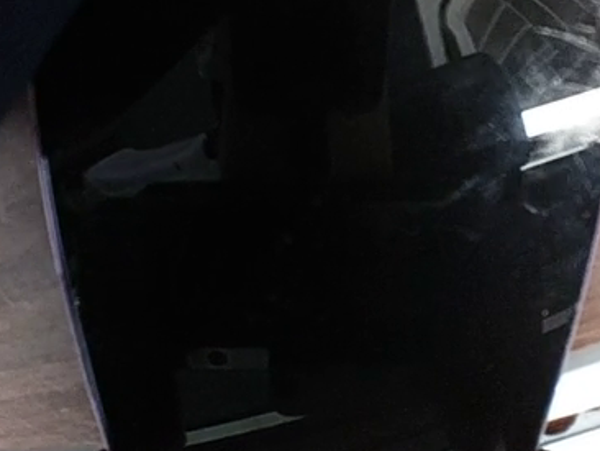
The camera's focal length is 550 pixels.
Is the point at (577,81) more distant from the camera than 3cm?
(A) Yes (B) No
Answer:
(A)
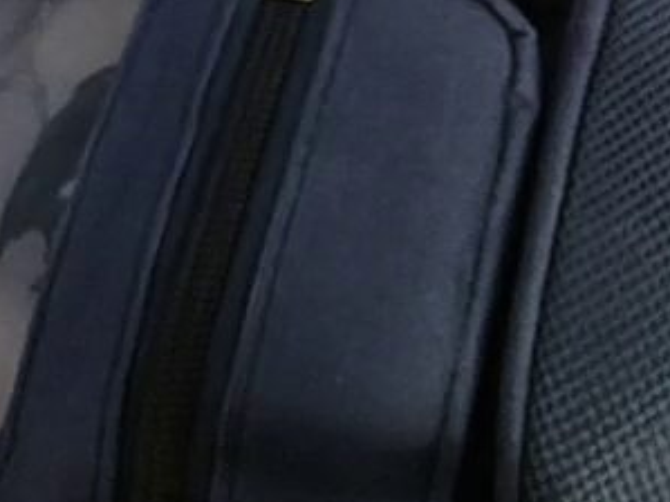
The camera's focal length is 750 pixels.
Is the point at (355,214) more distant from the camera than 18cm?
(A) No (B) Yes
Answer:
(A)
